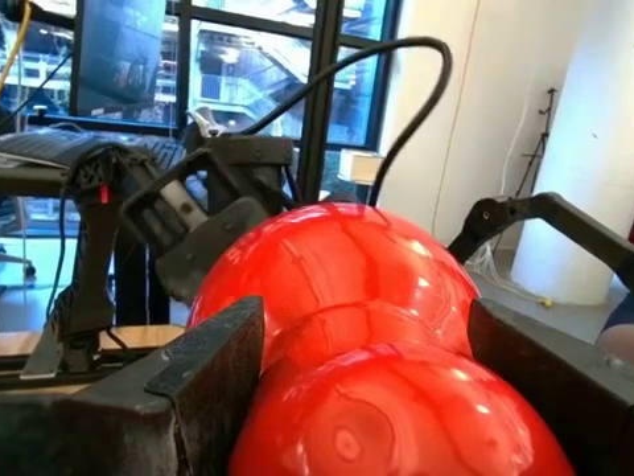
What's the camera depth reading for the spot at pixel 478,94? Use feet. 8 ft.
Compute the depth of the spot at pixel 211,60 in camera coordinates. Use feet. 9 ft.
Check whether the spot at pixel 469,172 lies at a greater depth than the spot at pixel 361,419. Yep.
